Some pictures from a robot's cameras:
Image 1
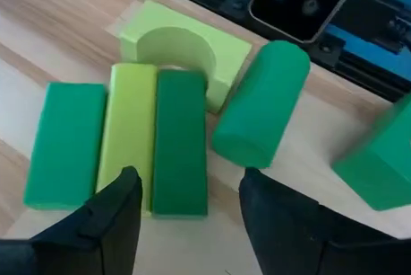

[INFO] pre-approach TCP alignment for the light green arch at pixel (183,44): Left by 0.0 centimeters, up by 4.7 centimeters.
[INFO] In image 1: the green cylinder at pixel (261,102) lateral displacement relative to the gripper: Right by 3.4 centimeters.
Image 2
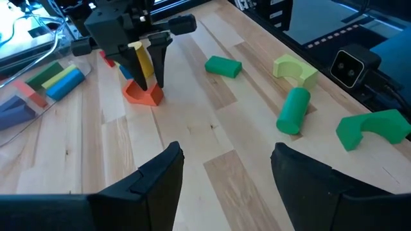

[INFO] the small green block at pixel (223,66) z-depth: 36.2 centimeters.
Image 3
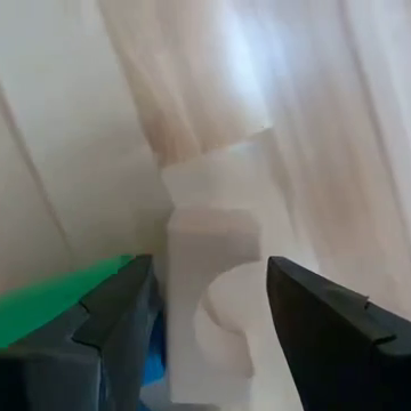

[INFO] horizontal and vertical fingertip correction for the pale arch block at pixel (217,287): Right by 0.2 centimeters, down by 1.0 centimeters.
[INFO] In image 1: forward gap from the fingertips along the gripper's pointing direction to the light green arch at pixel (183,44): 6.0 centimeters.
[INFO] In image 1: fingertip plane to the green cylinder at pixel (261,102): 3.2 centimeters.
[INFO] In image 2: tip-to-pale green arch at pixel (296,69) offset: Right by 12.4 centimeters, up by 1.6 centimeters, forward by 22.7 centimeters.
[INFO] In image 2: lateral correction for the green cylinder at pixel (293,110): Right by 10.0 centimeters.
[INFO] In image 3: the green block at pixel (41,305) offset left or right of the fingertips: Left by 5.7 centimeters.
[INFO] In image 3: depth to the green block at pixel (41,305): 12.5 centimeters.
